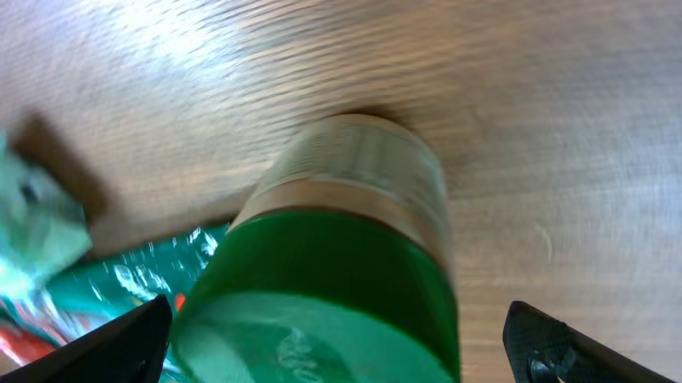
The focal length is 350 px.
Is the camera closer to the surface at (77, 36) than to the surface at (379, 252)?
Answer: no
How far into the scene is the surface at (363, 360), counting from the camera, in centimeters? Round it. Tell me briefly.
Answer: Close to 6 cm.
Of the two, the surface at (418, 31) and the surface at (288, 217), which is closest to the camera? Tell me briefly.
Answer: The surface at (288, 217), by the look of it.
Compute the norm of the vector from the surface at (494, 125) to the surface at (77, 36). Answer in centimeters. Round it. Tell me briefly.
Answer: About 16 cm apart.
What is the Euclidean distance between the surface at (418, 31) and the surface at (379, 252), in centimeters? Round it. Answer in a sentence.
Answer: It comes to 7 cm.
